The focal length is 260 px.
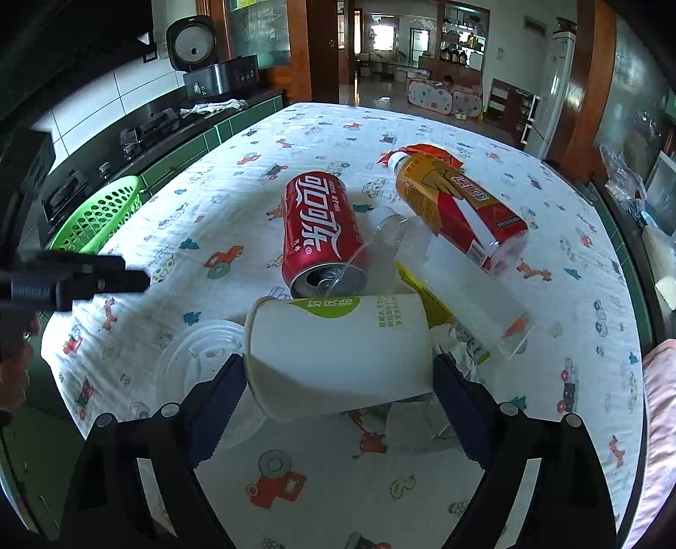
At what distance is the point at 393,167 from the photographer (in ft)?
0.916

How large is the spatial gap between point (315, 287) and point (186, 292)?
141 millimetres

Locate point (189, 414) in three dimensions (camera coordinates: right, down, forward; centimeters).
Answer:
(-5.0, 4.3, 7.0)

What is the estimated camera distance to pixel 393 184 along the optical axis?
313 millimetres

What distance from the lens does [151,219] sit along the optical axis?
0.302 meters

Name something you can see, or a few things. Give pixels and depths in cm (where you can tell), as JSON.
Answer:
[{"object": "red Coca-Cola can", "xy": [321, 232], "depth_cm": 16.8}, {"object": "printed tablecloth", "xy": [423, 486], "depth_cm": 12.8}, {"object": "orange-and-red labelled drink bottle", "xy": [461, 211], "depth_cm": 19.5}, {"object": "clear empty bottle", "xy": [456, 287]}, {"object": "white paper cup", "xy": [338, 355], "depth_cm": 11.4}, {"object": "clear plastic lid", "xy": [199, 363]}]

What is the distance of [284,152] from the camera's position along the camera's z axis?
382 millimetres

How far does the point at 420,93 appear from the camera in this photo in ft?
9.207

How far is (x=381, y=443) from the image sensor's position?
0.487ft

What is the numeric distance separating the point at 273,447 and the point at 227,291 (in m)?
0.140

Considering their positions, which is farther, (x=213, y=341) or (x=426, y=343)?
(x=213, y=341)

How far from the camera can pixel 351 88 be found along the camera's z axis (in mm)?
3646

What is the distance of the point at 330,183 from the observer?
207mm

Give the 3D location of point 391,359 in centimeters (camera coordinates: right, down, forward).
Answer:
(2.4, 3.3, 11.3)

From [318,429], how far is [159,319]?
177 millimetres

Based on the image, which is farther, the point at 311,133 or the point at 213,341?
the point at 311,133

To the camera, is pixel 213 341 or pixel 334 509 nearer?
pixel 334 509

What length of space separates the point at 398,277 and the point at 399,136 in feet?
1.205
